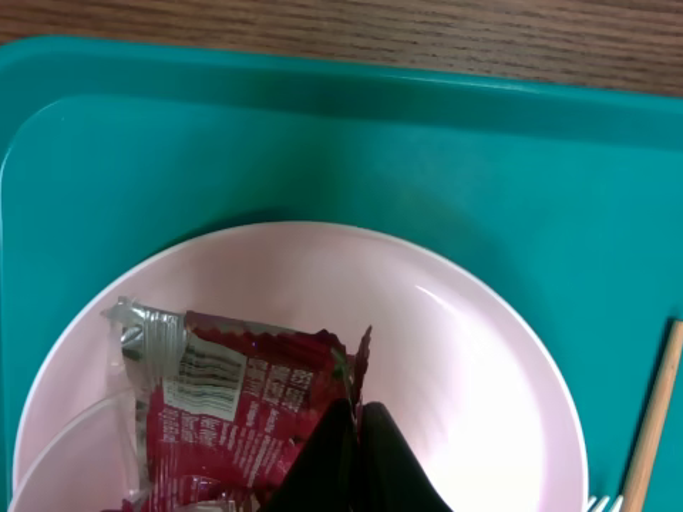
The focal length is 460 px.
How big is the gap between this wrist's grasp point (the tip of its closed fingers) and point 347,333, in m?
0.06

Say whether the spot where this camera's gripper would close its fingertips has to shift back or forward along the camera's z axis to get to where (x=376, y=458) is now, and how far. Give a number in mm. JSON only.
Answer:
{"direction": "back", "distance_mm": 28}

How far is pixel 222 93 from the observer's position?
5.80 inches

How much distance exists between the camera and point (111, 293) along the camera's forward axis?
0.464ft

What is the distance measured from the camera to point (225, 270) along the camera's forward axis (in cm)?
14.6

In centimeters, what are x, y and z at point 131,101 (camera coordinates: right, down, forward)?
(-6.8, -5.0, 15.3)

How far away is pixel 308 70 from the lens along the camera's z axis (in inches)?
5.37

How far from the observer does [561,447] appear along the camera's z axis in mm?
145

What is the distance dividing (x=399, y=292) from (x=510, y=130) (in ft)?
0.21

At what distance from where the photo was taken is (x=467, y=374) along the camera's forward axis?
0.491ft

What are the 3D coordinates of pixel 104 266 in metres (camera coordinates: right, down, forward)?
(-0.081, 0.004, 0.161)

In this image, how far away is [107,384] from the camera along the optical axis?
0.513 feet

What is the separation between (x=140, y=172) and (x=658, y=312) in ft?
0.61

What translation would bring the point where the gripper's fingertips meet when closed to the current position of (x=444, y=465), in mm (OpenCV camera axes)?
(33, 39, 63)

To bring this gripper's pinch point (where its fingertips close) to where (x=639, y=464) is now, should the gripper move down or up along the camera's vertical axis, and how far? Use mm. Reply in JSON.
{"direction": "down", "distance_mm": 42}

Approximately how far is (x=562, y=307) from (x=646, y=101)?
7.1 cm

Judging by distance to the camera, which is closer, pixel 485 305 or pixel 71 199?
pixel 485 305

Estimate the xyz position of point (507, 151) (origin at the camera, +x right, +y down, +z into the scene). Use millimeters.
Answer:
(55, -35, 152)

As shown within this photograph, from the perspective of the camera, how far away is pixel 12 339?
16.6 cm

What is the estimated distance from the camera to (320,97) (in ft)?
0.47

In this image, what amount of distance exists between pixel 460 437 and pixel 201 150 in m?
0.13

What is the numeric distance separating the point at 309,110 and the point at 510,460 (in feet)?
0.44

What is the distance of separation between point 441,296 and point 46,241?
0.440ft
